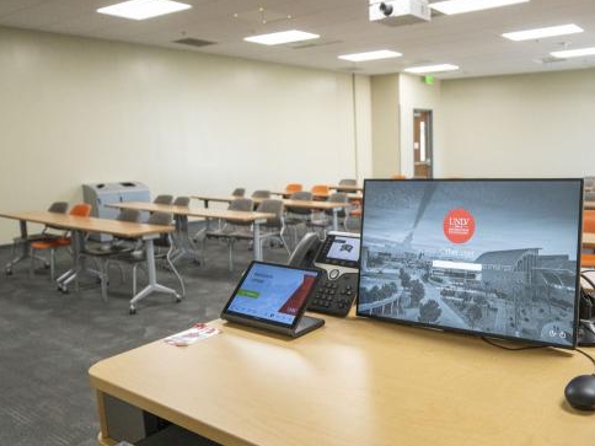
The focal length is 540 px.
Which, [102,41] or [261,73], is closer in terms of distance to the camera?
[102,41]

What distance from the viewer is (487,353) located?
122cm

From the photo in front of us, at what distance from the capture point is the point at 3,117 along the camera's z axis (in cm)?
812

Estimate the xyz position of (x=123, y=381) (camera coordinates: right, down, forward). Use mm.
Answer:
(-359, 345, 1277)

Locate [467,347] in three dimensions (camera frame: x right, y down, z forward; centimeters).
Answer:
(42, 31, 127)

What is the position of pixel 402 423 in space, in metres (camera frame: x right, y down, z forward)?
(0.19, 0.36, 0.96)

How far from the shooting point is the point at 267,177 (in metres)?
10.9

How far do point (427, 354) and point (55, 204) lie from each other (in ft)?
21.9

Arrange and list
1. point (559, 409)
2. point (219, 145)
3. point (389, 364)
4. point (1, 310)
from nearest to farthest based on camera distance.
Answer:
point (559, 409) → point (389, 364) → point (1, 310) → point (219, 145)

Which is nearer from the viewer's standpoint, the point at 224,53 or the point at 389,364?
the point at 389,364

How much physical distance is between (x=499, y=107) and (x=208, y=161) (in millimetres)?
6845

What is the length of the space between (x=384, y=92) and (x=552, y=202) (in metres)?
11.7

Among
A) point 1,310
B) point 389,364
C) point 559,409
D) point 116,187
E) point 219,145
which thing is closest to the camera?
point 559,409

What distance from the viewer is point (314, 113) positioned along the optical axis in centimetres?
1164

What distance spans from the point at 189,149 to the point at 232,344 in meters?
8.67

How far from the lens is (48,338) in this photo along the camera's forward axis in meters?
4.46

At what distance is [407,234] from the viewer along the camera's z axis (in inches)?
53.0

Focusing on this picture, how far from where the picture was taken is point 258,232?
20.4ft

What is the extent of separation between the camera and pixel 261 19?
22.9ft

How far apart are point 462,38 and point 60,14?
5.22m

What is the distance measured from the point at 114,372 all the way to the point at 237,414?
15.7 inches

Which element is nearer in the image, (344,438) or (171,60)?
(344,438)

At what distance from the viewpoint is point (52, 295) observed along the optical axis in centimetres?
576
